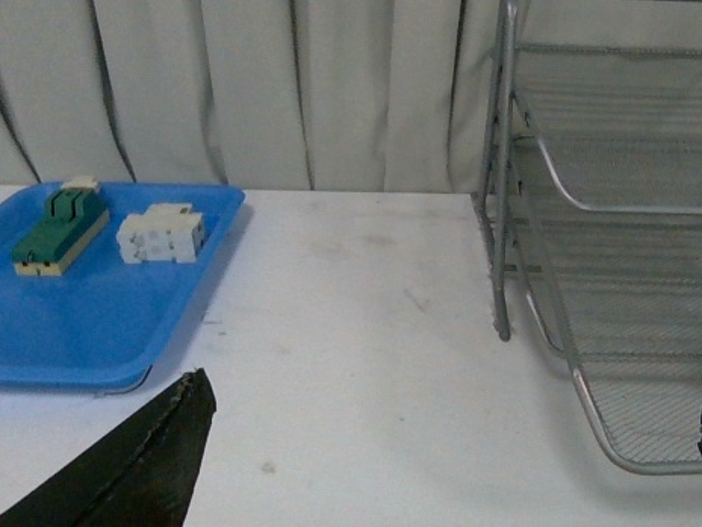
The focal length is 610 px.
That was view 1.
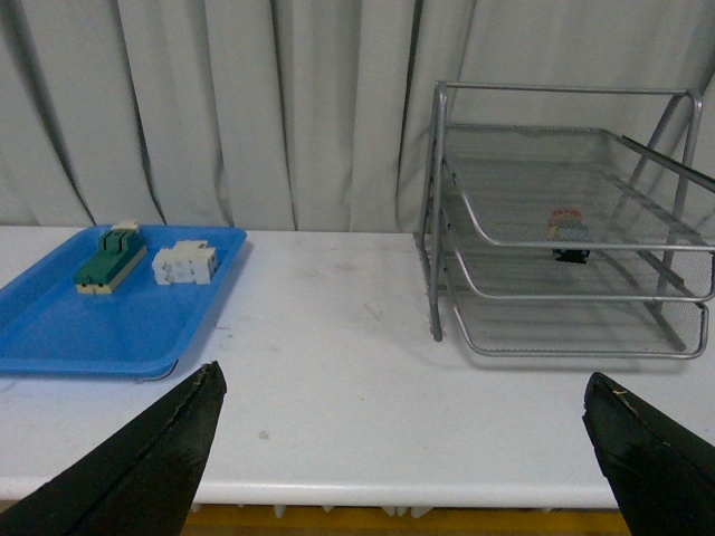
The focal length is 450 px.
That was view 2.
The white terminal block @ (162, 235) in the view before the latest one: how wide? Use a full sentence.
The width of the white terminal block @ (162, 235) in the view before the latest one is 8.5 cm.
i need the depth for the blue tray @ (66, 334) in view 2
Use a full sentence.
The blue tray @ (66, 334) in view 2 has a depth from the camera of 52.0 cm.
